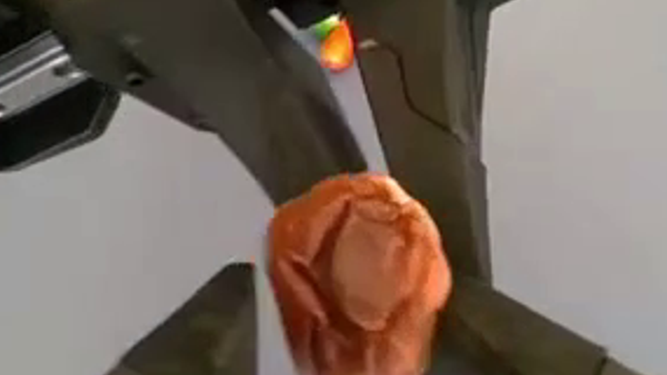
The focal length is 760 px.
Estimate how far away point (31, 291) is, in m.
0.392
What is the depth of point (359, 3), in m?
0.116
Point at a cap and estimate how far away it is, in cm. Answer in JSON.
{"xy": [359, 287], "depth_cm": 9.2}
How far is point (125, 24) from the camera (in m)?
0.123
